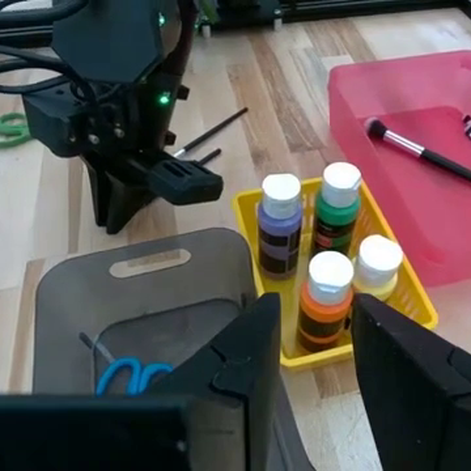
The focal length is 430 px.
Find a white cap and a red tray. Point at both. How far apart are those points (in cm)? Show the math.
White cap: pixel (331, 267), depth ≈ 25.7 cm
Red tray: pixel (470, 233), depth ≈ 40.7 cm
Difference across the image ≈ 15.4 cm
Depth difference = 40.7 - 25.7 = 15.0 cm
Distance = √(difference across the image² + depth difference²) = √(15.4² + 15.0²) = 21.5 cm
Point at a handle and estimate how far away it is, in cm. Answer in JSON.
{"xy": [453, 168], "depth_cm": 44.6}
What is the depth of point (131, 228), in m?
0.40
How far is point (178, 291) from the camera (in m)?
0.34
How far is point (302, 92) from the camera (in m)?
0.55
